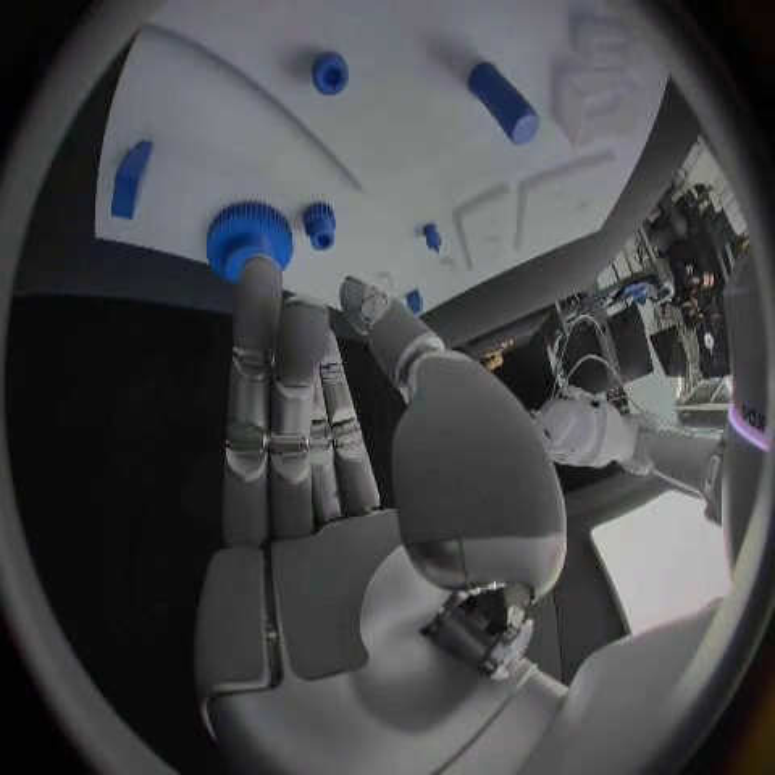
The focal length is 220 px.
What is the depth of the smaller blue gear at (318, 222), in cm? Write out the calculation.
Physical size ≈ 2.6 cm
Endpoints: (318, 202), (318, 249)
Size in pixels = 249 − 202 = 47 px
Depth = focal length × physical size / size in pixels = 220 × 2.6 / 47 = 12.2 cm
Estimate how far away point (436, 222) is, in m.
0.17
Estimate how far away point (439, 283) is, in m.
0.27
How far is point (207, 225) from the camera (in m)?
0.10
